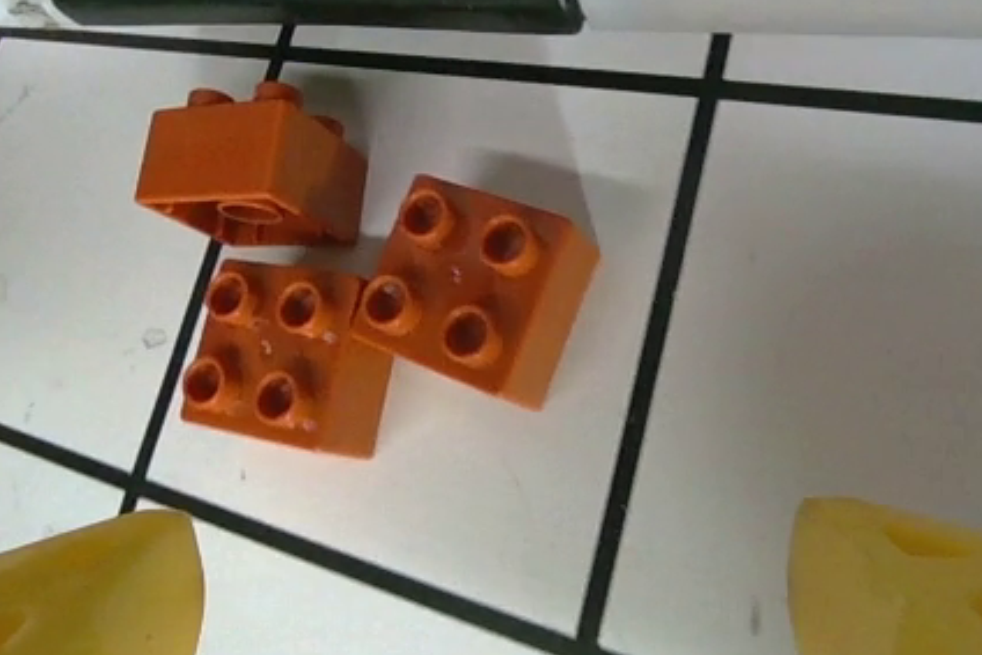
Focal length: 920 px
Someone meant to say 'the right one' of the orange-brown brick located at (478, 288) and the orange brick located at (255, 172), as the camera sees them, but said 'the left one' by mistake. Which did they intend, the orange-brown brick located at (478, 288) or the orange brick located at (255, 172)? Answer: the orange-brown brick
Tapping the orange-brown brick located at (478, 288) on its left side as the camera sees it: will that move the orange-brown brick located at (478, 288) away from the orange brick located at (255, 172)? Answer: yes
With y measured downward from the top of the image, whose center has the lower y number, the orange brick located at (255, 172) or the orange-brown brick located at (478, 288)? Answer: the orange brick
